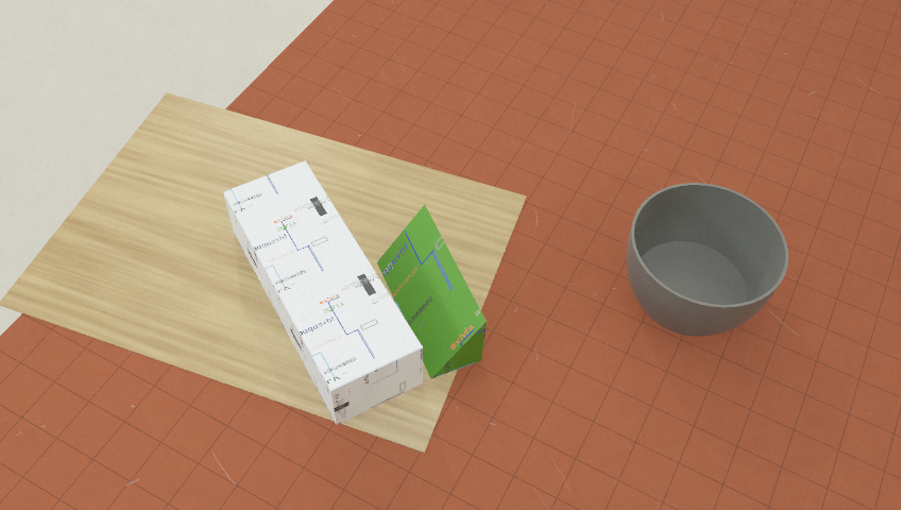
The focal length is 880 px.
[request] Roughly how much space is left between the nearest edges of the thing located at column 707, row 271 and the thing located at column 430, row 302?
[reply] Approximately 129 mm.
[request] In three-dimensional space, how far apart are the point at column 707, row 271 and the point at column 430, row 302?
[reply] Approximately 240 mm.
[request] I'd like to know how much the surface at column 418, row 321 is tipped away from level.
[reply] Approximately 53°.
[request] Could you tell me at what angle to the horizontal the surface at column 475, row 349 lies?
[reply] Approximately 90°.
